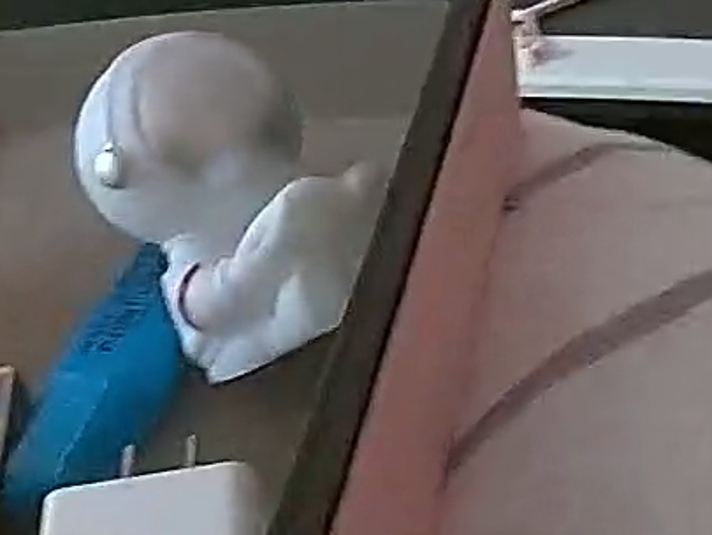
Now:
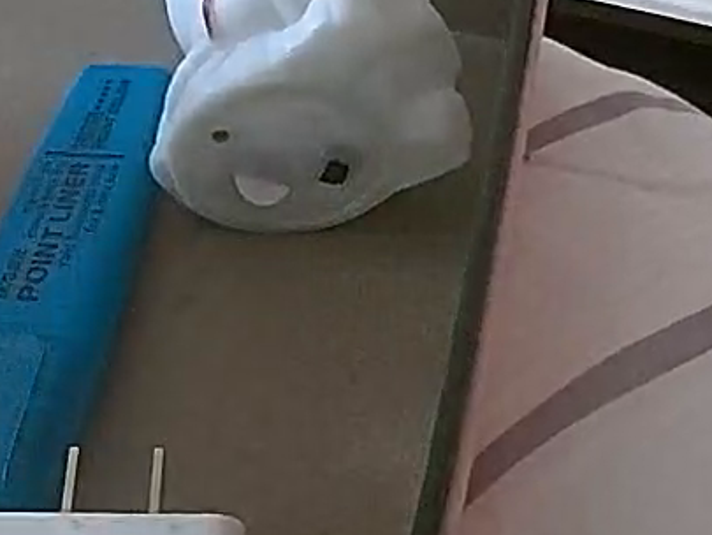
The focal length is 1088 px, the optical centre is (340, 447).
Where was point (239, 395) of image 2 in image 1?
[272, 408]
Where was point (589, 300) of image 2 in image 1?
[557, 305]
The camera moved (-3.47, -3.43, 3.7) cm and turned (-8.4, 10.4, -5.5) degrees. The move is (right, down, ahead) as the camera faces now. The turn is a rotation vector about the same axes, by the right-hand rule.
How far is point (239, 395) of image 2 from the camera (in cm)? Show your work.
In image 1: (272, 408)
Lens distortion: small
With the camera's turn undone = (272, 408) rotated by (8.4, -10.4, 5.5) degrees = (78, 226)
Shift in y = 226 - 395 = -169 px
Pixels from centre = 226 - 447 = -221 px
Depth = (focal length * move down - pixels from centre * move ahead) / shift = (1088 * (-3.43) - (-221) * 3.7) / (-169) = (-3731.84 - (-817.7)) / (-169) = -2914.14 / (-169) = 17.2 cm
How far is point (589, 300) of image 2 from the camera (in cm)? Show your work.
In image 1: (557, 305)
Lens distortion: small
With the camera's turn undone = (557, 305) rotated by (8.4, -10.4, 5.5) degrees = (380, 155)
Shift in x = 380 - 589 = -209 px
Pixels from centre = 380 - 340 = 40 px
Depth = (focal length * move right - pixels from centre * move ahead) / shift = (1088 * (-3.47) - 40 * 3.7) / (-209) = (-3775.36 - 148) / (-209) = -3923.36 / (-209) = 18.8 cm
